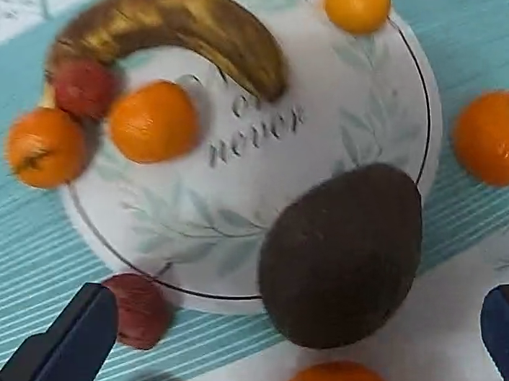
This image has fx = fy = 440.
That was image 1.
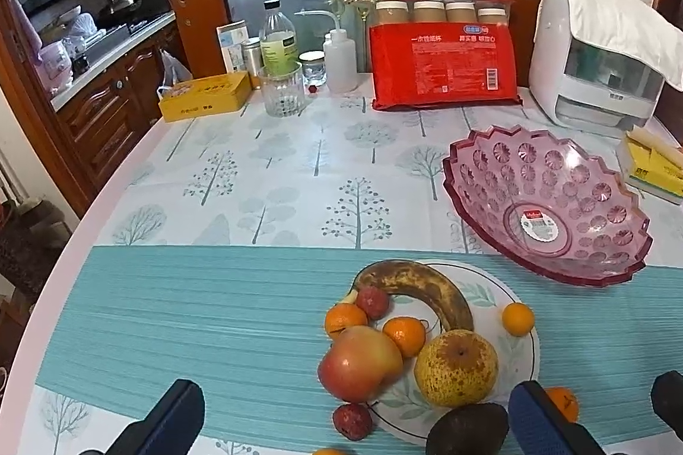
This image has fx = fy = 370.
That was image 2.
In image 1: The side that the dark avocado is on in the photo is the right.
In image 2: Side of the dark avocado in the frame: right.
